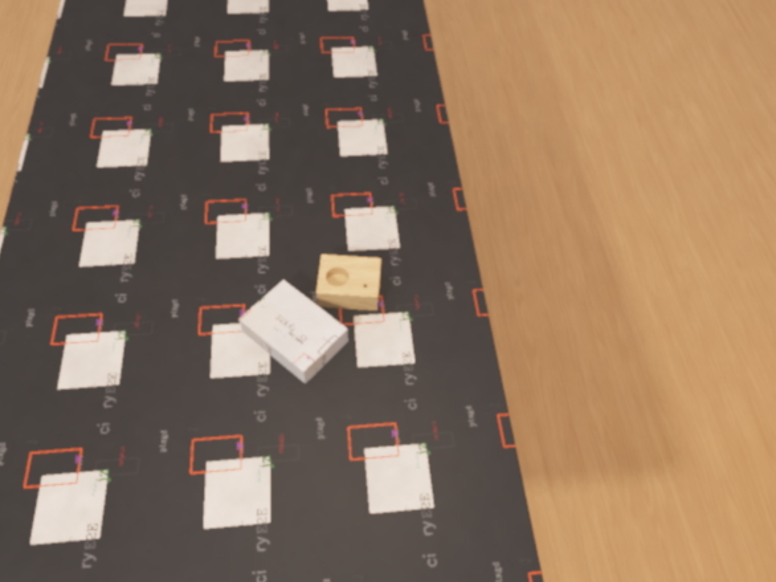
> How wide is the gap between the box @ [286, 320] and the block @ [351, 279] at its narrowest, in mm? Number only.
12
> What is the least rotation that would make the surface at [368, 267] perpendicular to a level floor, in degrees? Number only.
90
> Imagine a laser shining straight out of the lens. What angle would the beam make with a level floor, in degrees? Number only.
57
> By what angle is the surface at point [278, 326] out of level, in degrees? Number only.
0
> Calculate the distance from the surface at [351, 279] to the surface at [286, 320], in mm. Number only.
97
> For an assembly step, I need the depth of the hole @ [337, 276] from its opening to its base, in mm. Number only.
15
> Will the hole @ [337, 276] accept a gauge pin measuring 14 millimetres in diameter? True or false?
True.
